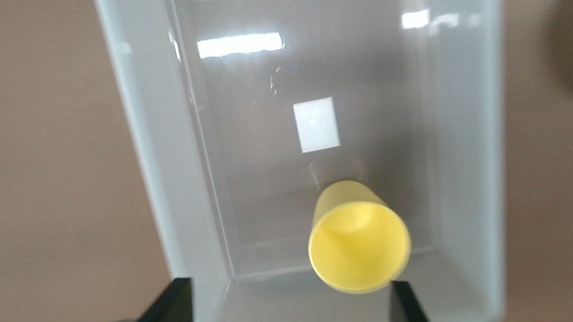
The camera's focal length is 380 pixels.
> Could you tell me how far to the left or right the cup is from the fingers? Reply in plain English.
The sideways correction needed to align the end effector with the cup is 0.05 m right.
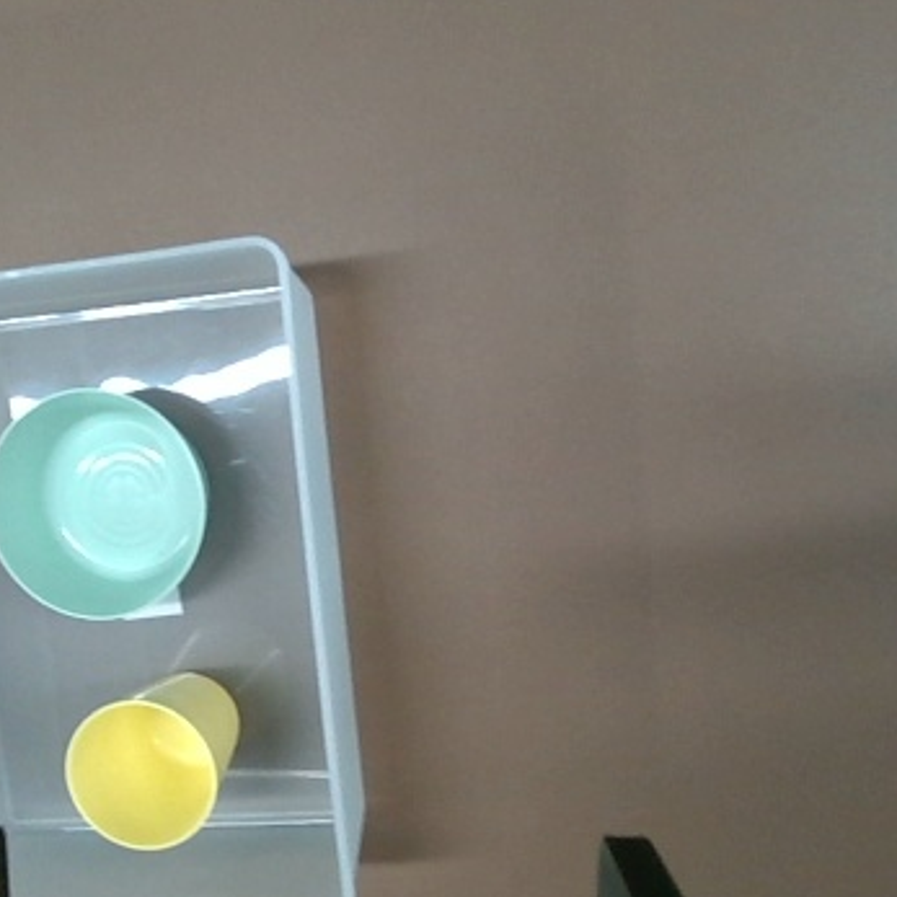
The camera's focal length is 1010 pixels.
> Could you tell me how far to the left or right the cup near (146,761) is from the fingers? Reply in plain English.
The sideways correction needed to align the end effector with the cup near (146,761) is 0.11 m left.
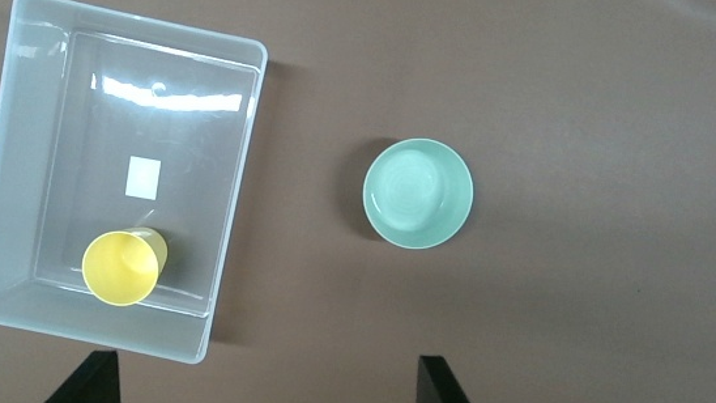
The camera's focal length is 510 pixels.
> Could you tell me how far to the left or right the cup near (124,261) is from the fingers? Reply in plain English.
The sideways correction needed to align the end effector with the cup near (124,261) is 0.19 m left.
